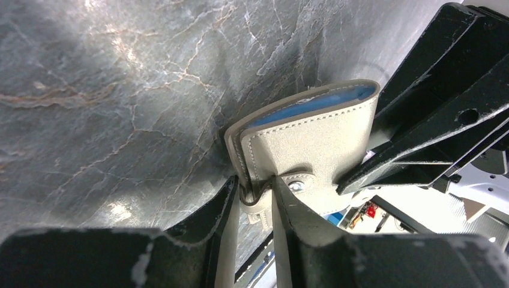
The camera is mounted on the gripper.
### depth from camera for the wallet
12.9 cm

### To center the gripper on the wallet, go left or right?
right

